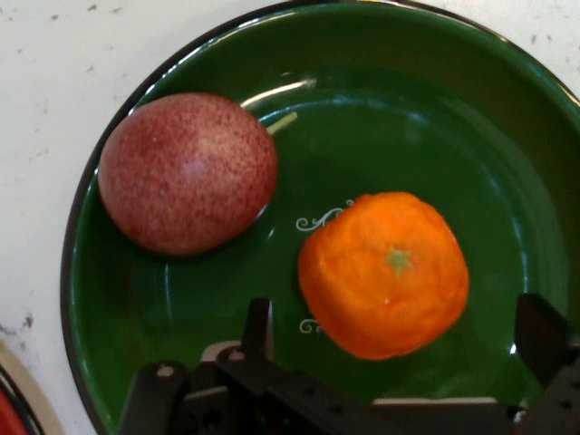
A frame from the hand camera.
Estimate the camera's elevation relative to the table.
It's 24.3 centimeters up.
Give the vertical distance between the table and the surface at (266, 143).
It's 4.4 centimeters up.
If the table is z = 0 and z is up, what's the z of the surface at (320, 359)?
Its height is 0.0 centimeters.
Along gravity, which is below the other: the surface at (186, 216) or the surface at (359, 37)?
The surface at (359, 37) is lower.
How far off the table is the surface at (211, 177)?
It's 5.8 centimeters up.
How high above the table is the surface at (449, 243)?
Its height is 4.7 centimeters.
